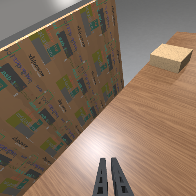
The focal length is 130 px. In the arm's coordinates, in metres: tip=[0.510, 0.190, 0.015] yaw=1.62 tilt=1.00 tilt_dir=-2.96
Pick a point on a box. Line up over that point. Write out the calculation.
Box: at (170, 57)
Spot straight below the gripper: (116, 180)
Error right in the picture ≈ 0.158 m
Error up in the picture ≈ 0.233 m
Picture right, in the arm's axes = (cos(yaw), sin(yaw)) = (cos(1.62), sin(1.62)) = (-0.049, 0.999)
Picture up, in the arm's axes = (-sin(yaw), cos(yaw)) = (-0.999, -0.049)
Move = error right · picture right + error up · picture up = 0.158 · (-0.049, 0.999) + 0.233 · (-0.999, -0.049) = (-0.241, 0.146) m
Goal = tip + move = (0.510, 0.190) + (-0.241, 0.146) = (0.269, 0.336) m
Length of the move = √((-0.241)² + 0.146²) = 0.282 m
Lined up before moving (within 0.02 m)? 0.282 ≥ 0.02, so no
